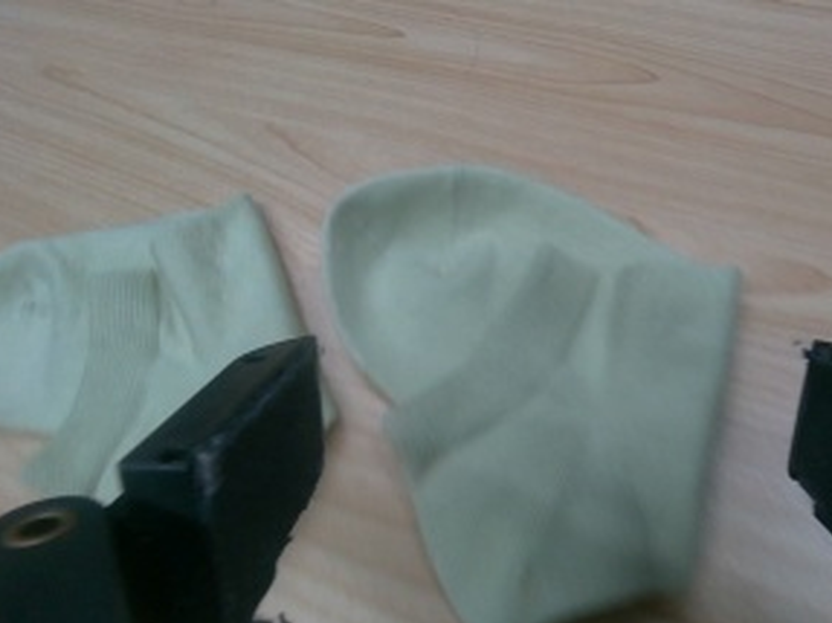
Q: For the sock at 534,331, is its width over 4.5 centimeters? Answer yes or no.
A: Yes
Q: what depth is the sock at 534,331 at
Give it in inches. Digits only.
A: 6.7
